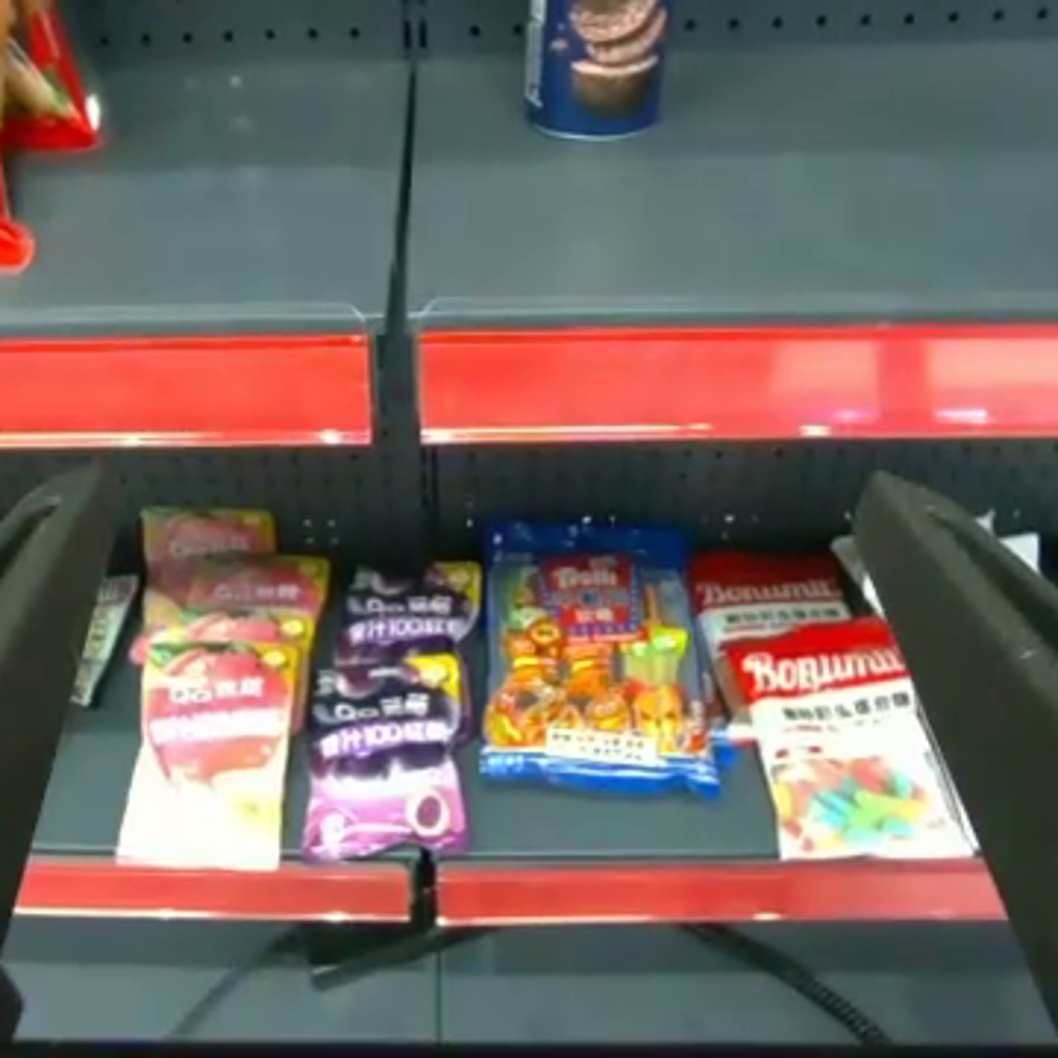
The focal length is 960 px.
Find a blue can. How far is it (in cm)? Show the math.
Position in the image: (606, 92)
Edge pixels: (527, 69), (659, 69)
Apparent size = 659 - 527 = 132 px
Actual size ≈ 6.1 cm
Depth = focal length * actual size / apparent size = 960 * 6.1 / 132 = 44.4 cm
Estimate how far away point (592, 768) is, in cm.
63.0
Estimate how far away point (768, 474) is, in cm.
75.4
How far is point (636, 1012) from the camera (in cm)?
92.3
